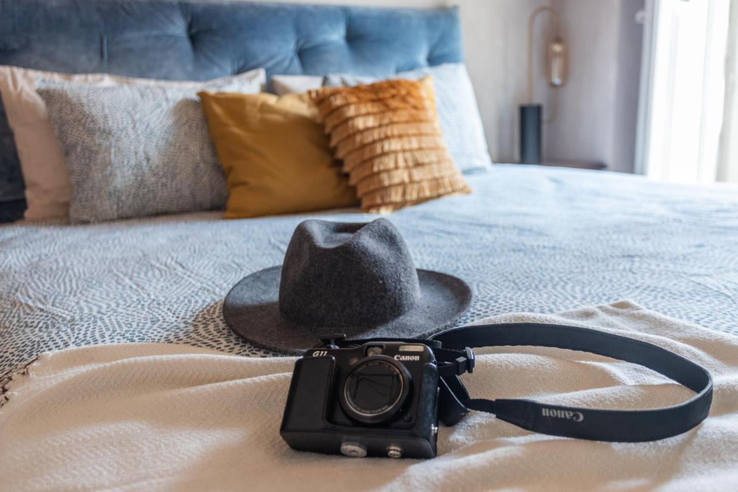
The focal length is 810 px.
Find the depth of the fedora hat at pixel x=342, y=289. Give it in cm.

Somewhere near 95.2 centimetres.

